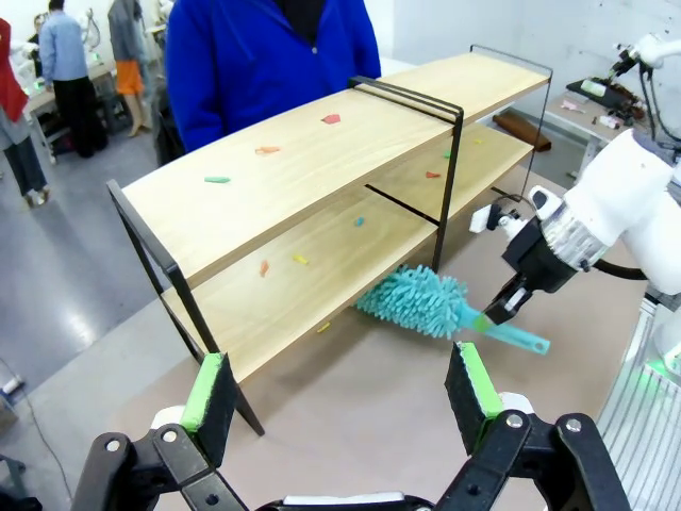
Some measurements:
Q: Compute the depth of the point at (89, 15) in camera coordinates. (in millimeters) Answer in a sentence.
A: Looking through the camera, the point at (89, 15) is about 2507 millimeters away.
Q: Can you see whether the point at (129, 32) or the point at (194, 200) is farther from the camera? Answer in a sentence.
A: Of the point at (129, 32) and the point at (194, 200), the more remote from the camera is the point at (129, 32).
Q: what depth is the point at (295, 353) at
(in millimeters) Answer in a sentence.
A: The photo places the point at (295, 353) at a depth of 637 millimeters.
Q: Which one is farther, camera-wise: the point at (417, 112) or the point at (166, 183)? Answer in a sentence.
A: Looking at the point at (417, 112) and the point at (166, 183), the one further back is the point at (417, 112).
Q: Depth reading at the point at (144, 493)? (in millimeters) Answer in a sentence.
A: The distance from the camera to the point at (144, 493) comes out to 85 millimeters.
